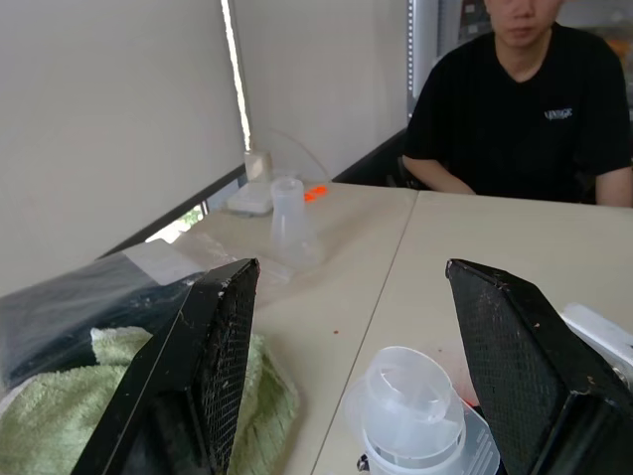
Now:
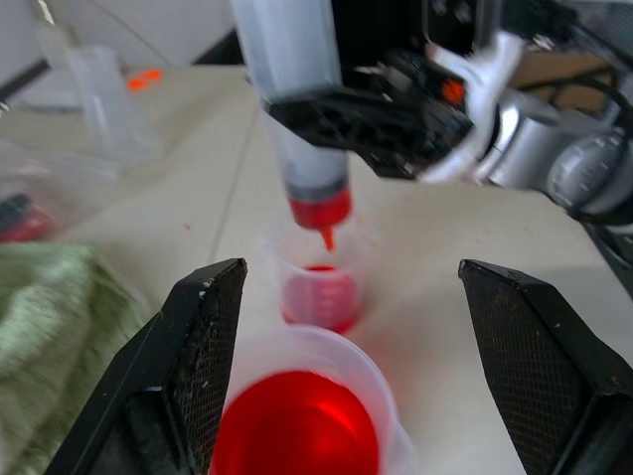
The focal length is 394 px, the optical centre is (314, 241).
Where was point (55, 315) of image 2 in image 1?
hidden
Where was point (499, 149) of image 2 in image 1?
out of view
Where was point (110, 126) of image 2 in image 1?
[288, 238]
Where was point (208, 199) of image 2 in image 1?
[355, 308]
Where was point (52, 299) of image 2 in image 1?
hidden
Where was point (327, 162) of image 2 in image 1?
hidden
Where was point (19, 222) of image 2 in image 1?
hidden
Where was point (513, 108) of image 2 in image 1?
out of view
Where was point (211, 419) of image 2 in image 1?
on the gripper
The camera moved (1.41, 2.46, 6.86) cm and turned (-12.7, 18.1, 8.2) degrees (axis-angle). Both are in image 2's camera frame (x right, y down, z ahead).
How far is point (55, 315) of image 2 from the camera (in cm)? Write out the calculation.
Same point in image 1: hidden, so can't triangulate
Estimated depth ~ 27.2 cm
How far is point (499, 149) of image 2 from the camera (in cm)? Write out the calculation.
Same point in image 1: out of view, so can't triangulate
Estimated depth ~ 23.8 cm
